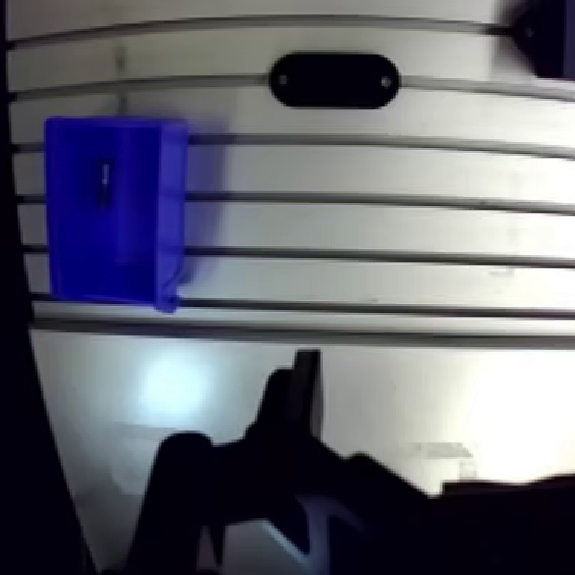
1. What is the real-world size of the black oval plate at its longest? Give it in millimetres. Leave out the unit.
104
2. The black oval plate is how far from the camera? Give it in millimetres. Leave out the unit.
445
